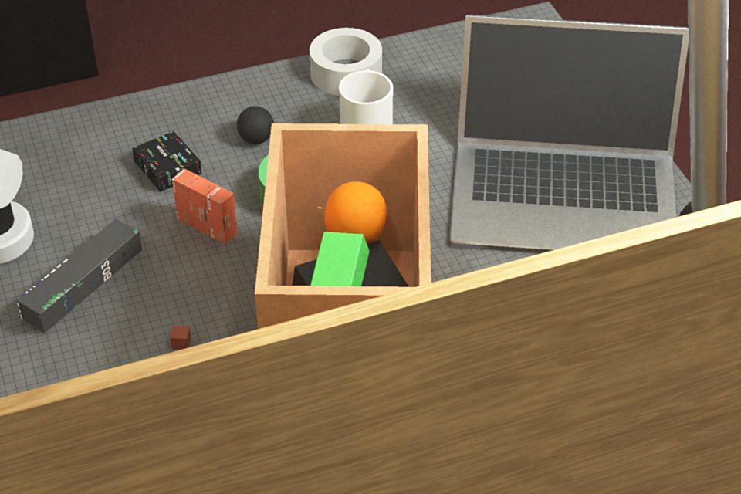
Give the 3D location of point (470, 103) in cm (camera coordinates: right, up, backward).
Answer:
(14.7, 21.2, -205.4)

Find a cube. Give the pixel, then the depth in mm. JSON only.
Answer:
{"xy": [180, 337], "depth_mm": 1797}

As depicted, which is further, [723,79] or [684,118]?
[684,118]

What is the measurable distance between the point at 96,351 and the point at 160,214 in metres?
0.263

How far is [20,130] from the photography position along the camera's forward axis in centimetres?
212.3

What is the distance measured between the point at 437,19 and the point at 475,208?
78.45 inches

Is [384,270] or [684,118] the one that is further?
[684,118]

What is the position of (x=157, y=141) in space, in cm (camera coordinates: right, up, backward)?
(-31.6, 15.6, -206.1)

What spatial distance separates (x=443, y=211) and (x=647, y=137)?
327mm

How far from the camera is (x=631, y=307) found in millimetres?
1414

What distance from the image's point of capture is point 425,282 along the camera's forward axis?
62.67 inches

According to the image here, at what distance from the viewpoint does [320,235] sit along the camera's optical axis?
1.915m

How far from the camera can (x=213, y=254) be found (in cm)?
193.4

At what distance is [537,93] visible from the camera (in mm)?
2038

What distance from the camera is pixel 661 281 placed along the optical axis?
55.19 inches

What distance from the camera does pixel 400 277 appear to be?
173.1 centimetres

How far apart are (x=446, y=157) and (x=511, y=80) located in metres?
0.149

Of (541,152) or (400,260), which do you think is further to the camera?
(541,152)
